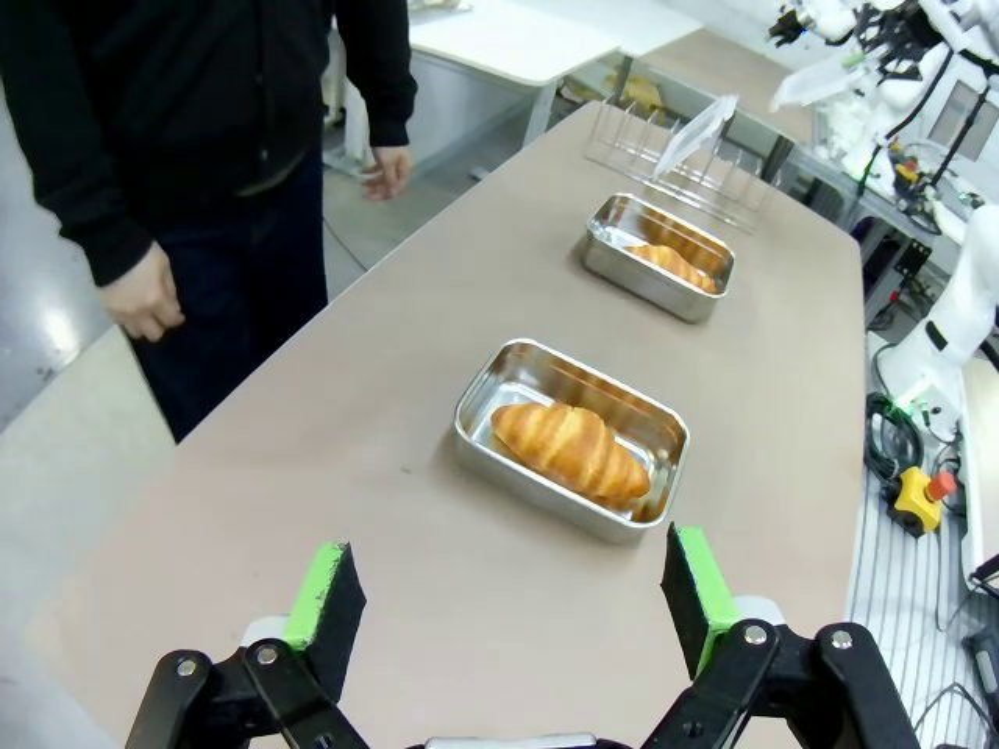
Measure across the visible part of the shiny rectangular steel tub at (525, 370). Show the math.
Physical size ≈ 12.6 cm
Opposite edges: (539, 506), (604, 376)
Apparent size = sqrt((604 - 539)^2 + (506 - 376)^2) = 145 px
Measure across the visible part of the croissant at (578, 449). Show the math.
Physical size ≈ 14.4 cm
Opposite edges: (497, 409), (648, 484)
Apparent size = sqrt((648 - 497)^2 + (484 - 409)^2) = 169 px
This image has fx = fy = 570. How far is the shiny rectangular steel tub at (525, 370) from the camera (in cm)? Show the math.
Depth = focal length * physical size / apparent size = 570 * 12.6 / 145 = 49.5 cm
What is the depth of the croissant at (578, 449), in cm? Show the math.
Depth = focal length * physical size / apparent size = 570 * 14.4 / 169 = 48.6 cm
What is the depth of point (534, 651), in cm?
38.4
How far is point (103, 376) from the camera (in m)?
1.401
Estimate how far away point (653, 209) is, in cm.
68.4
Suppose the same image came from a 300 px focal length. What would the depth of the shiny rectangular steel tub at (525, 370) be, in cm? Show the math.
Depth = focal length * physical size / apparent size = 300 * 12.6 / 145 = 26.1 cm
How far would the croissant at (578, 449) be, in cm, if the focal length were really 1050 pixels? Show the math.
Depth = focal length * physical size / apparent size = 1050 * 14.4 / 169 = 89.5 cm
